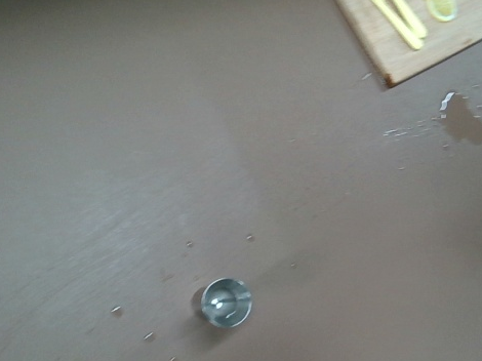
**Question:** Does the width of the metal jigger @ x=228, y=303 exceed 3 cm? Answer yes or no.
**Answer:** Yes

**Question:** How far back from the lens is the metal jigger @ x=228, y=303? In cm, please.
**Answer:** The metal jigger @ x=228, y=303 sits about 49.6 cm away.

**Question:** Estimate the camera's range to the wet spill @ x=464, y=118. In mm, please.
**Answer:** It's 690 mm away.

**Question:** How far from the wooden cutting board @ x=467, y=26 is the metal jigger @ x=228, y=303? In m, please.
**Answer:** My estimate is 0.639 m.

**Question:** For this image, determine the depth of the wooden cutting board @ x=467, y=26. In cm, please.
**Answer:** About 70.1 cm from the camera.

